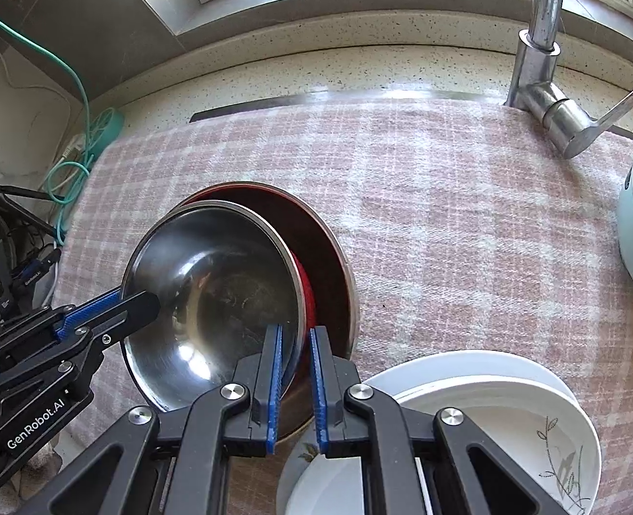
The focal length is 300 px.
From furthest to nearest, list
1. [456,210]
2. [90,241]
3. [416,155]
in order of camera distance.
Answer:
[90,241], [416,155], [456,210]

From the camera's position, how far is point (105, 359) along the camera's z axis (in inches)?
9.76

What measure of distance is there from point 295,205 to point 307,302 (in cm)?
4.8

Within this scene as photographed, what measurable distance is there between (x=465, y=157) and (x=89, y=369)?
10.58 inches

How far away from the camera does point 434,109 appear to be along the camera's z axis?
0.724ft

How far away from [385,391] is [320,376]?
0.077 metres

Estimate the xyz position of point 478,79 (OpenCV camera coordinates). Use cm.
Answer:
(18.6, -19.7, 25.4)

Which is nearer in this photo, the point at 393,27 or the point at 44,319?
the point at 44,319

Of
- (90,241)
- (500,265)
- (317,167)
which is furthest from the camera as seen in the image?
(90,241)

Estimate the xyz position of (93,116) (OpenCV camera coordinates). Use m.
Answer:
(-0.520, -0.341, 0.500)

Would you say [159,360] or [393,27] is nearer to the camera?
[159,360]

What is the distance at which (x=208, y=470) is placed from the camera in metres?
0.047

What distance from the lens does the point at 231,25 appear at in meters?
0.311

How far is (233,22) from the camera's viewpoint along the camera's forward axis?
306 mm

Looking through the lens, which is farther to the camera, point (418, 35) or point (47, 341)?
point (418, 35)

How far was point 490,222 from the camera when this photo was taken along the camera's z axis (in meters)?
0.181

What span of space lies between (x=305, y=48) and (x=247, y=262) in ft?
1.099

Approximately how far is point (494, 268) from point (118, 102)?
68.7cm

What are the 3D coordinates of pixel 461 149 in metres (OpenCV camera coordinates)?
(0.116, -0.084, 0.204)

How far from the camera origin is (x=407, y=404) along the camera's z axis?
0.392 feet

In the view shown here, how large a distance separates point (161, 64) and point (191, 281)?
44.4 cm

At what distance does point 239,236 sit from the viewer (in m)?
0.150

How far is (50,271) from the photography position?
37.5cm
